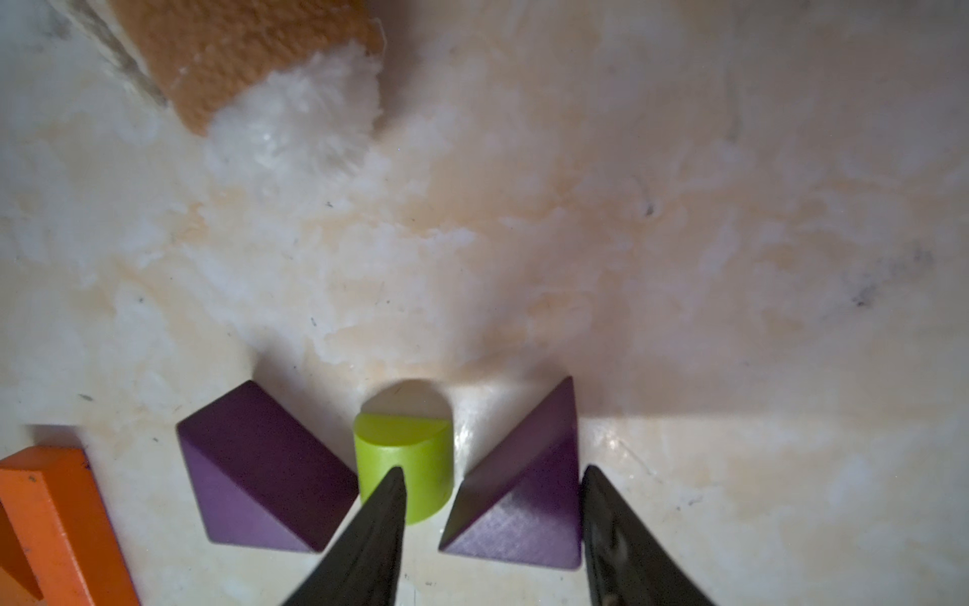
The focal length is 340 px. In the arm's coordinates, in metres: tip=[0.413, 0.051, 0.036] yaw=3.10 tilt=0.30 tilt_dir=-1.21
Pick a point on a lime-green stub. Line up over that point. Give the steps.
Lime-green stub: pixel (412, 443)
Spot straight below the gripper: (488, 487)
Gap right in the image ≈ -0.026 m
Gap up in the image ≈ 0.005 m
Image right, in the arm's axes = (cos(yaw), sin(yaw)) = (cos(3.10), sin(3.10)) = (-0.999, 0.042)
Image up, in the arm's axes = (-sin(yaw), cos(yaw)) = (-0.042, -0.999)
Move = gap right · image right + gap up · image up = -0.026 · (-0.999, 0.042) + 0.005 · (-0.042, -0.999) = (0.026, -0.006) m
New position = tip + move = (0.413, 0.051) + (0.026, -0.006) = (0.439, 0.045) m
Length of the move = √(0.026² + (-0.006)²) = 0.027 m
Already lined up (within 0.02 m)? 0.027 ≥ 0.02, so no
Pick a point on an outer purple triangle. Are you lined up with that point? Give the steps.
Outer purple triangle: pixel (274, 487)
Spot straight below the gripper: (488, 487)
Gap right in the image ≈ -0.072 m
Gap up in the image ≈ -0.010 m
Image right, in the arm's axes = (cos(yaw), sin(yaw)) = (cos(3.10), sin(3.10)) = (-0.999, 0.042)
Image up, in the arm's axes = (-sin(yaw), cos(yaw)) = (-0.042, -0.999)
Move = gap right · image right + gap up · image up = -0.072 · (-0.999, 0.042) + (-0.010) · (-0.042, -0.999) = (0.072, 0.007) m
New position = tip + move = (0.413, 0.051) + (0.072, 0.007) = (0.485, 0.058) m
Length of the move = √(0.072² + 0.007²) = 0.072 m
Lined up (within 0.02 m)? 0.072 ≥ 0.02, so no
